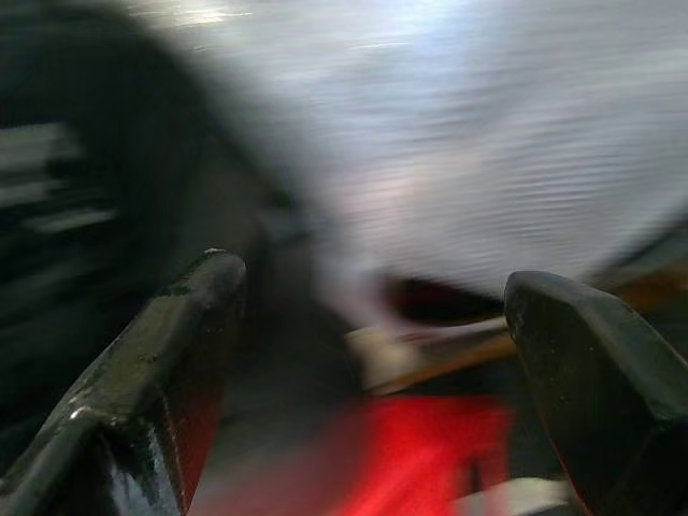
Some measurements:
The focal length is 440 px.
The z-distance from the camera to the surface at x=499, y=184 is 25 cm.
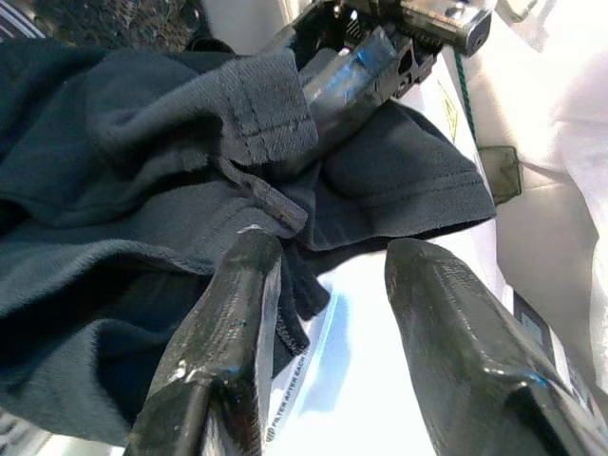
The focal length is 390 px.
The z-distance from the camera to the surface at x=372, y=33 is 14 cm.
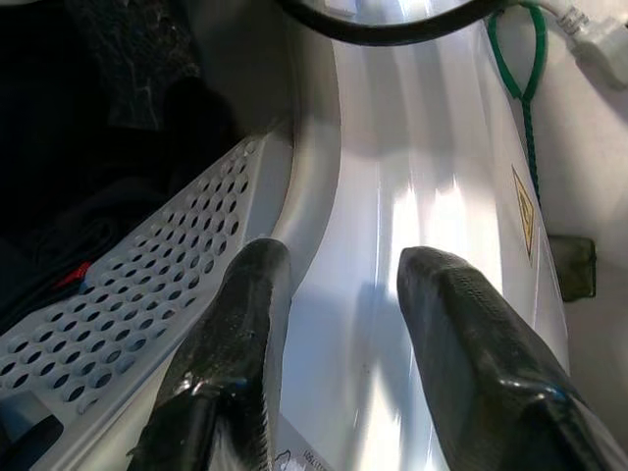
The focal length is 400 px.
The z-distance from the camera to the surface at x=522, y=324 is 6 cm.
